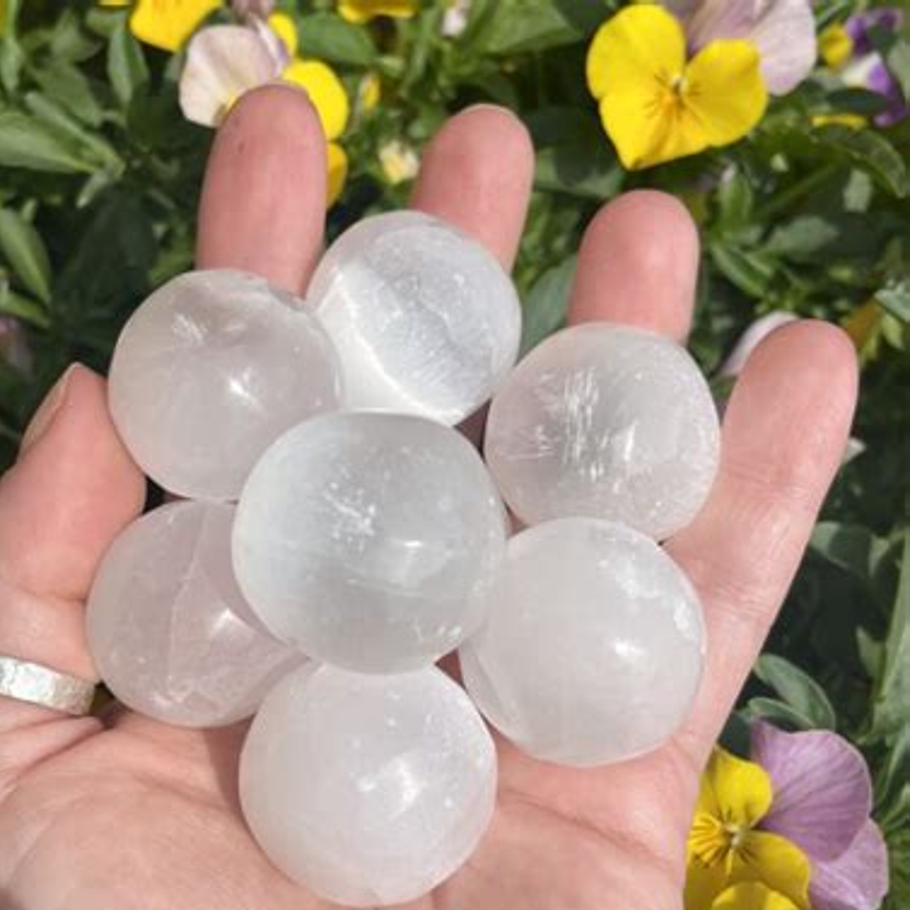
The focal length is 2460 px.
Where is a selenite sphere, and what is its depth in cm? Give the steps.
Location: (370, 539)
Endpoints: (235, 534), (503, 544)
Size in pixels = sqrt((503 - 235)^2 + (544 - 534)^2) = 268 px
Actual size ≈ 3.2 cm
Depth = focal length * actual size / size in pixels = 2460 * 3.2 / 268 = 29.4 cm
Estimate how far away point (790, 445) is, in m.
0.334
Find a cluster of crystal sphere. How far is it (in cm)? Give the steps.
Location: (401, 544)
Endpoints: (353, 230), (445, 877)
Size in pixels = sqrt((445 - 353)^2 + (877 - 230)^2) = 654 px
Actual size ≈ 8.2 cm
Depth = focal length * actual size / size in pixels = 2460 * 8.2 / 654 = 30.8 cm
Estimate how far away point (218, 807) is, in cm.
31.5
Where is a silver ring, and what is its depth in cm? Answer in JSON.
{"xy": [10, 677], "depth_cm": 31.3}
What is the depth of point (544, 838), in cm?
31.5
